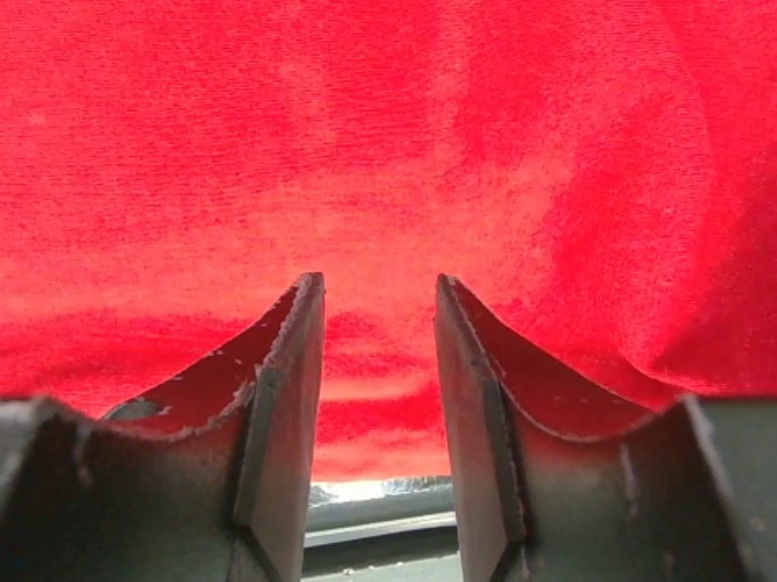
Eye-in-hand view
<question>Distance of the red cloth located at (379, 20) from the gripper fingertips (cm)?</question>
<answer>6.9</answer>
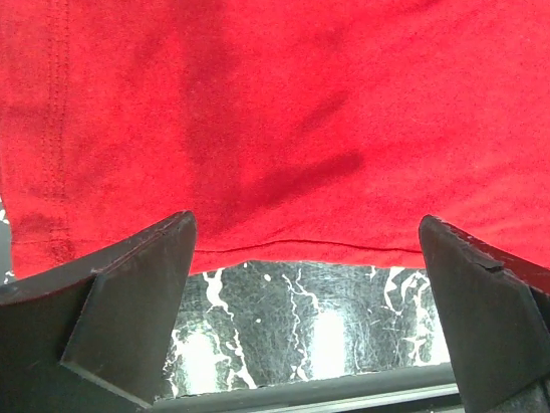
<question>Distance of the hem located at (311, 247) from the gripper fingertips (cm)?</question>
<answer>7.1</answer>
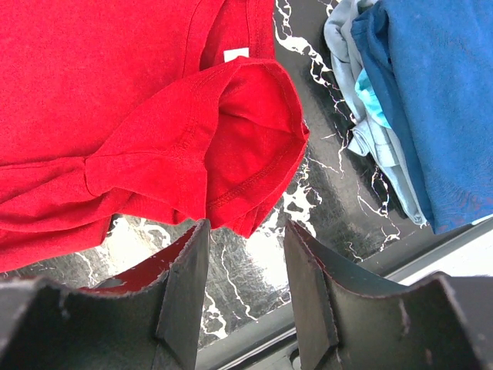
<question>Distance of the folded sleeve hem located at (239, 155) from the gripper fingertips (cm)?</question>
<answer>12.8</answer>
